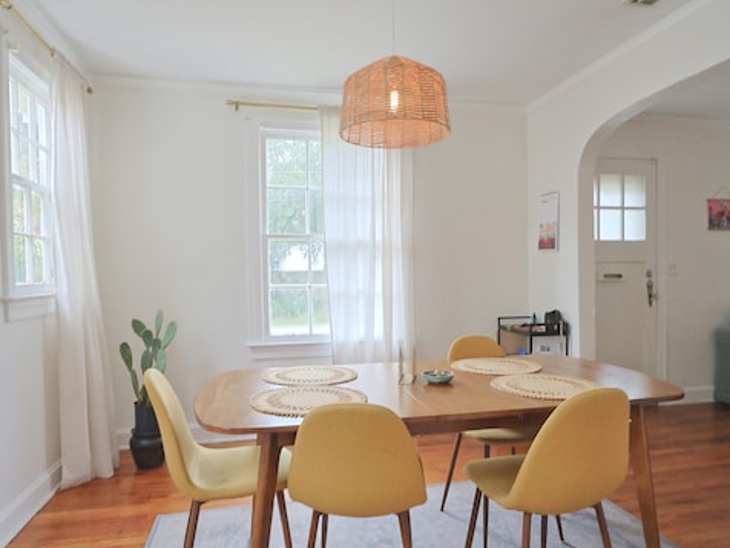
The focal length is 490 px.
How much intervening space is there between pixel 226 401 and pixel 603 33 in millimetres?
2875

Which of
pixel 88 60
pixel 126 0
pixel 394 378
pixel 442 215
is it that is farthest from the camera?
pixel 442 215

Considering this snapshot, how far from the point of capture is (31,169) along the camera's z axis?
2.74m

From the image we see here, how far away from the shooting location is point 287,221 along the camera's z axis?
3.77 metres

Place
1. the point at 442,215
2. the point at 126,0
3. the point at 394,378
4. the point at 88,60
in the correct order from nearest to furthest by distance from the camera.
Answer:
the point at 394,378 < the point at 126,0 < the point at 88,60 < the point at 442,215

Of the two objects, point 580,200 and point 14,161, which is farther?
point 580,200

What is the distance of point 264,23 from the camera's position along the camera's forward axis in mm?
2762

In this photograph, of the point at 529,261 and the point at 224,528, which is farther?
the point at 529,261

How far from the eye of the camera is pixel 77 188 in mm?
2968

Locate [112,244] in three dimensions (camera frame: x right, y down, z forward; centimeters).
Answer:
(-178, -20, 350)

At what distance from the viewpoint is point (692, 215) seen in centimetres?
442

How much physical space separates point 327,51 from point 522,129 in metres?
1.87

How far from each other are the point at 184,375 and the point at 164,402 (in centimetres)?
205

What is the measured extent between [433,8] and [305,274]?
2015 millimetres

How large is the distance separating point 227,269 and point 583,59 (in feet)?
9.35

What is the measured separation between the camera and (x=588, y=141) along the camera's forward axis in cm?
336

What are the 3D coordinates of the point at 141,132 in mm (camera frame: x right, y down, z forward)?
(-1583, -1000, 3534)

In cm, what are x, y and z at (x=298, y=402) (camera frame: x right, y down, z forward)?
(-23, 45, 167)

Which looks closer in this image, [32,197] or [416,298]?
[32,197]

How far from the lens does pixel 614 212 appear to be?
168 inches

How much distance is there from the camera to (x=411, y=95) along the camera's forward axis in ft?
6.18

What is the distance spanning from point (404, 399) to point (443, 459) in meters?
1.67

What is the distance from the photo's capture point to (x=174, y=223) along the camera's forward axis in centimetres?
357
